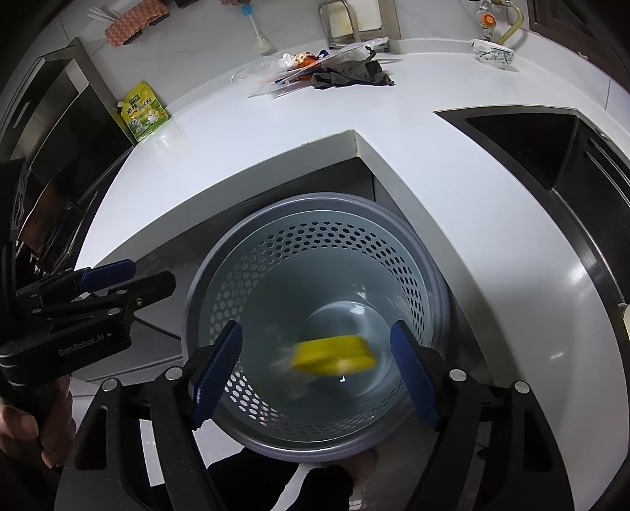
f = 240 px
Note to self: check how much farther the bin @ x=252, y=252 is from the camera than the spot at x=230, y=170. A rough figure will do.
3 in
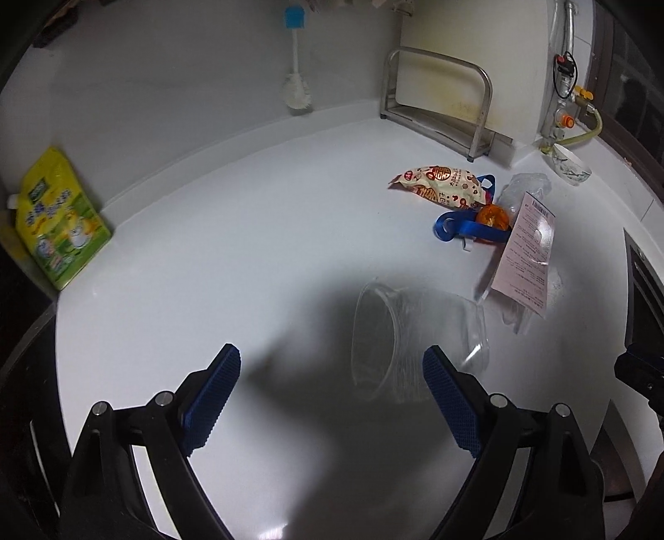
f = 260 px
Note to self: check how much farther the spot at x=402, y=88 is from the camera than the spot at x=540, y=261. A rough figure will do.
7 in
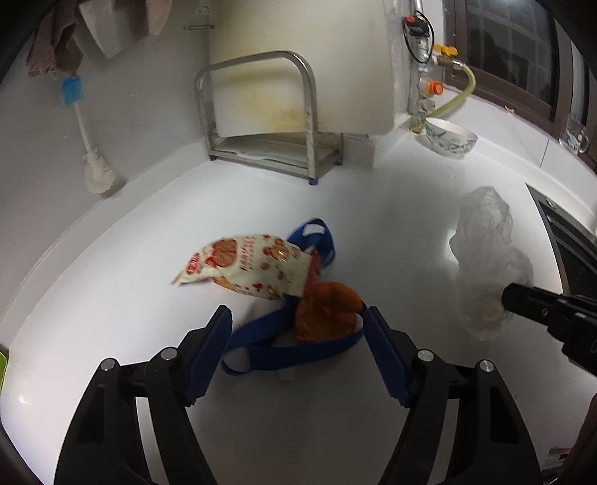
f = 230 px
Note to self: check how much farther the glossy white countertop @ x=112, y=299 is from the camera than the looped blue webbing strap @ x=284, y=351. A rough figure will do.
2 in
